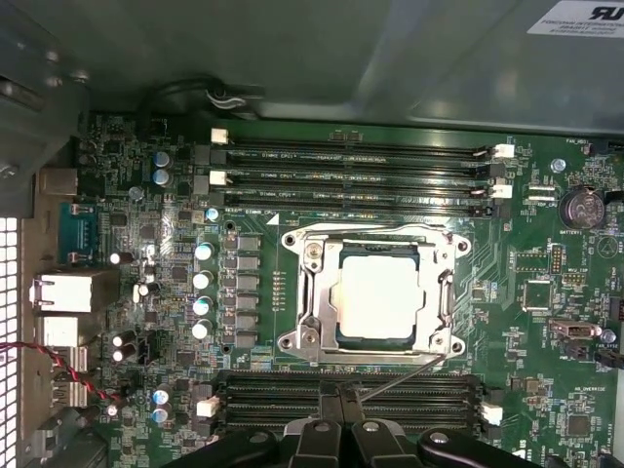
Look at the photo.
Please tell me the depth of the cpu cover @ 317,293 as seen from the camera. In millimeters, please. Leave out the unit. 202
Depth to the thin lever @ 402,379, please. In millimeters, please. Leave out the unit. 202
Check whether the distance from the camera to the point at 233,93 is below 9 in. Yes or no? yes
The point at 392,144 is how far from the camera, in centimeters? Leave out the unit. 20.6
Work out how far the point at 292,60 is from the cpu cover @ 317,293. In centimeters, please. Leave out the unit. 11.3
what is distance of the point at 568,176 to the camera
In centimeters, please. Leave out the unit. 21.2
